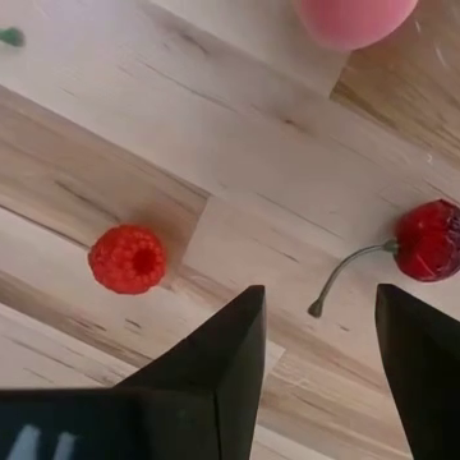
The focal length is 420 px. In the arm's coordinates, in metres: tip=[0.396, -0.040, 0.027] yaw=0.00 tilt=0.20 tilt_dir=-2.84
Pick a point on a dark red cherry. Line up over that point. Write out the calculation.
Dark red cherry: at (432, 240)
Going straight down, the gripper lands at: (337, 246)
Gap right in the picture ≈ 0.028 m
Gap up in the picture ≈ 0.010 m
Picture right, in the arm's axes = (cos(yaw), sin(yaw)) = (cos(0.00), sin(0.00)) = (1.000, 0.000)
Picture up, in the arm's axes = (-sin(yaw), cos(yaw)) = (0.000, 1.000)
Move = gap right · picture right + gap up · picture up = 0.028 · (1.000, 0.000) + 0.010 · (0.000, 1.000) = (0.028, 0.010) m
Goal = tip + move = (0.396, -0.040) + (0.028, 0.010) = (0.424, -0.030) m
Length of the move = √(0.028² + 0.010²) = 0.030 m
Lined up already (within 0.02 m)? 0.030 ≥ 0.02, so no
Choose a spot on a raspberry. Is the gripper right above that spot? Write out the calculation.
Raspberry: at (128, 260)
Going straight down, the gripper lands at: (337, 246)
Gap right in the picture ≈ -0.063 m
Gap up in the picture ≈ 0.000 m
Picture right, in the arm's axes = (cos(yaw), sin(yaw)) = (cos(0.00), sin(0.00)) = (1.000, 0.000)
Picture up, in the arm's axes = (-sin(yaw), cos(yaw)) = (0.000, 1.000)
Move = gap right · picture right + gap up · picture up = -0.063 · (1.000, 0.000) + 0.000 · (0.000, 1.000) = (-0.063, 0.000) m
Goal = tip + move = (0.396, -0.040) + (-0.063, 0.000) = (0.333, -0.040) m
Length of the move = √((-0.063)² + 0.000²) = 0.063 m
Lined up (within 0.02 m)? 0.063 ≥ 0.02, so no
